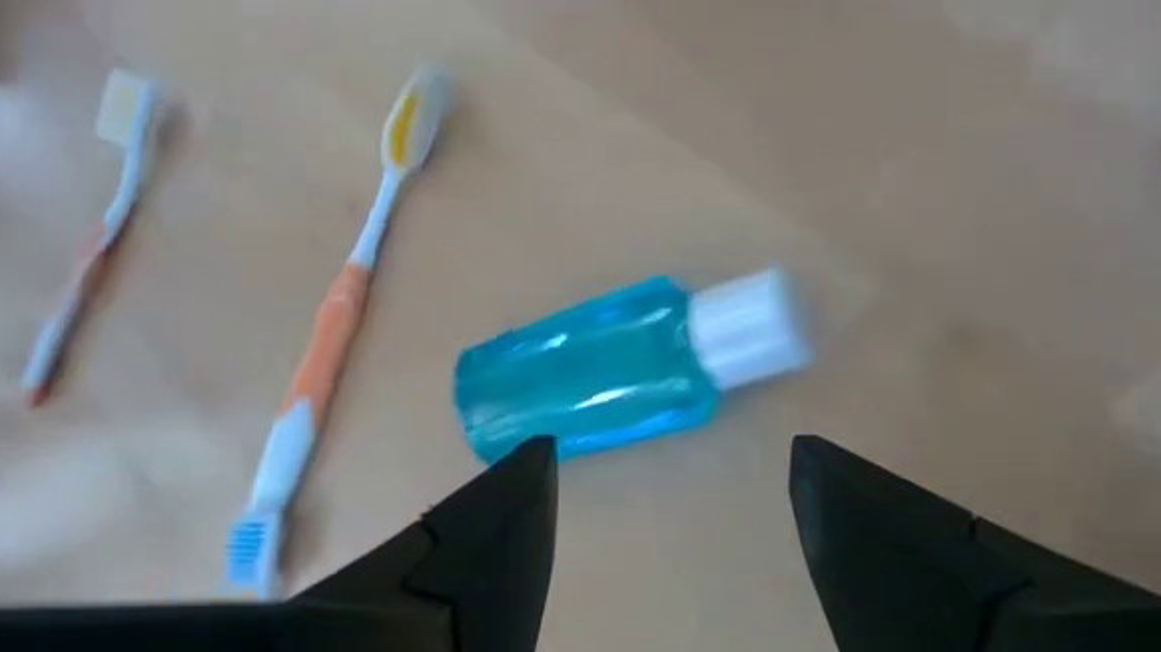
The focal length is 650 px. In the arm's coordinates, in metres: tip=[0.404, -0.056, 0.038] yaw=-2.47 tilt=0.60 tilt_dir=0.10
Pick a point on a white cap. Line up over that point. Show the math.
White cap: at (751, 345)
Going straight down, the gripper lands at: (769, 424)
Gap right in the picture ≈ 0.002 m
Gap up in the picture ≈ 0.019 m
Picture right, in the arm's axes = (cos(yaw), sin(yaw)) = (cos(-2.47), sin(-2.47)) = (-0.783, -0.622)
Picture up, in the arm's axes = (-sin(yaw), cos(yaw)) = (0.622, -0.783)
Move = gap right × picture right + gap up × picture up = 0.002 × (-0.783, -0.622) + 0.019 × (0.622, -0.783) = (0.010, -0.016) m
Goal = tip + move = (0.404, -0.056) + (0.010, -0.016) = (0.414, -0.072) m
Distance to move = √(0.010² + (-0.016)²) = 0.019 m
Lined up before moving (within 0.02 m)? 0.019 < 0.02, so yes
